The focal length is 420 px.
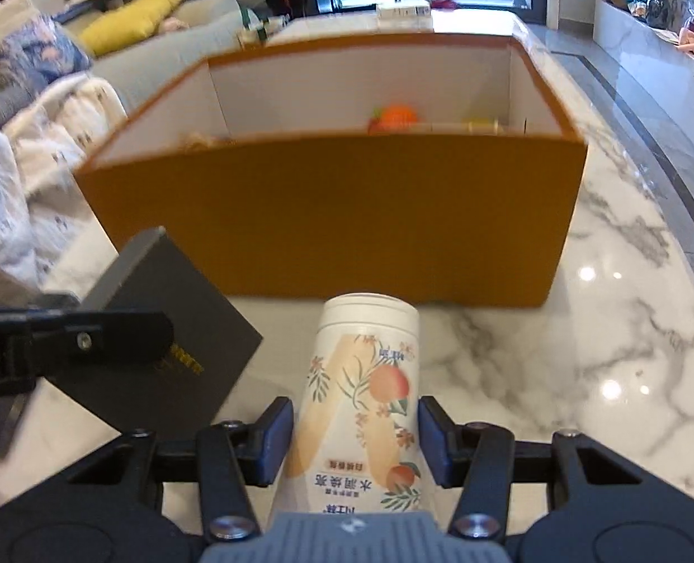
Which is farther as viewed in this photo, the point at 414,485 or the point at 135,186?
the point at 135,186

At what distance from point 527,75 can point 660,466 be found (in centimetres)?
28.2

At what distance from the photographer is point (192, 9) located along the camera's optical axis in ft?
4.41

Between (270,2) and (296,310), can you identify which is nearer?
(296,310)

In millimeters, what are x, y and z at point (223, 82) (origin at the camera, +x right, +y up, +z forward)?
(-128, 207, 384)

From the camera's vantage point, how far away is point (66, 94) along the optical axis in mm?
778

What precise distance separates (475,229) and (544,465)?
159 millimetres

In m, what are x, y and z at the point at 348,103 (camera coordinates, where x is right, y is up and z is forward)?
(0.000, 0.177, 0.388)

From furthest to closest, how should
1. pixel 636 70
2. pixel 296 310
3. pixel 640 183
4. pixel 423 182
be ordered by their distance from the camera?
pixel 636 70, pixel 640 183, pixel 296 310, pixel 423 182

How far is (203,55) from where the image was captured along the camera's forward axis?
1213 millimetres

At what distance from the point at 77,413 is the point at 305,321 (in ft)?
0.62

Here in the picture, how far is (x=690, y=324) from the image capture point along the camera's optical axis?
0.754 ft

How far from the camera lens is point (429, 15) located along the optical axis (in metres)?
0.83

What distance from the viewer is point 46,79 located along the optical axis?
0.98 meters

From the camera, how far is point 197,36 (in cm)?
120.9

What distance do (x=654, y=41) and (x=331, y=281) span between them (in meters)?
1.96

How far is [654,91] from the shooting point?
132.3 centimetres
